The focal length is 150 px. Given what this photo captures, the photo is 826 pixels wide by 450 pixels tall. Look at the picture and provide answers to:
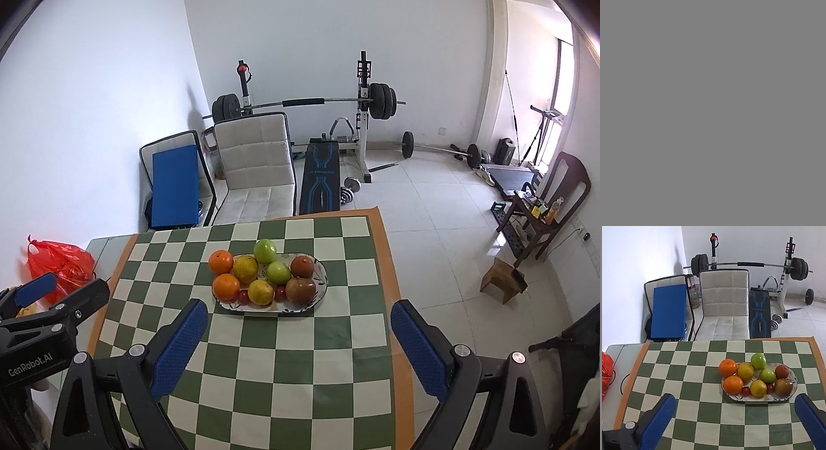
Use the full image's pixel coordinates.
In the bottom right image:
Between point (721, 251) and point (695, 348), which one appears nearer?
point (695, 348)

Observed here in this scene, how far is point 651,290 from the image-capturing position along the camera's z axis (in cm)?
116.3

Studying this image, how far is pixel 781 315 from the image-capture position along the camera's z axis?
6.252 ft

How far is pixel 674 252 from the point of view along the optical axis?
1.64 m

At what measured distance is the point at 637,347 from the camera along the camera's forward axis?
2.338 ft

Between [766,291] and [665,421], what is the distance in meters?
2.15

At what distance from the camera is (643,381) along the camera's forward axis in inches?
22.04

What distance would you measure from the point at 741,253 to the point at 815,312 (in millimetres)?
1495

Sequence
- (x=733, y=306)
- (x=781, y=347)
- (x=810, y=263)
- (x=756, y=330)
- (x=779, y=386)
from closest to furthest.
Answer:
1. (x=779, y=386)
2. (x=781, y=347)
3. (x=733, y=306)
4. (x=756, y=330)
5. (x=810, y=263)

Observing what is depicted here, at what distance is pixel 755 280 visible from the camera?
6.948ft

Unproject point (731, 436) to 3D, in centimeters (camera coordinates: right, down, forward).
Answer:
(4.7, 30.5, 37.4)

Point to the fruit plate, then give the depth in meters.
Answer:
(794, 380), 0.449 meters

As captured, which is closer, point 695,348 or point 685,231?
point 695,348

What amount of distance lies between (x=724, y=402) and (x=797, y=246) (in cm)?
229.3

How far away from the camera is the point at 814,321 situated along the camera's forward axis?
1.75 meters

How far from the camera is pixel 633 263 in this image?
3.089 feet

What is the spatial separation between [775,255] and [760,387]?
2.10 metres

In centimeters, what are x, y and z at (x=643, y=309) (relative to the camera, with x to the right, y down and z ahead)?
(-64.0, -26.9, 119.4)
